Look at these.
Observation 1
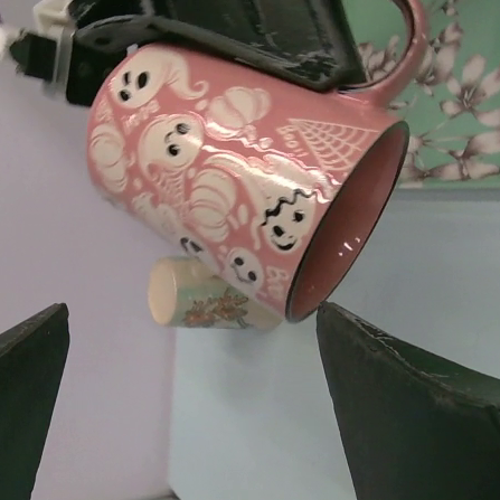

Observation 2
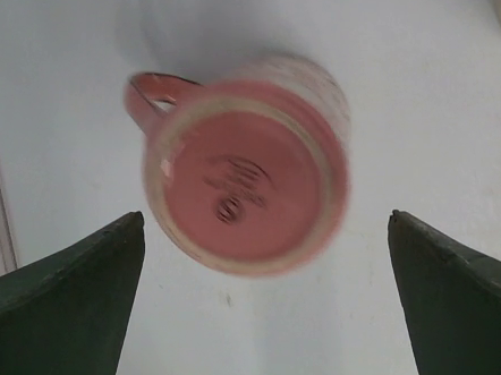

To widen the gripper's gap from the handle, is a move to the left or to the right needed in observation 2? right
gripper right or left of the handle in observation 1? left
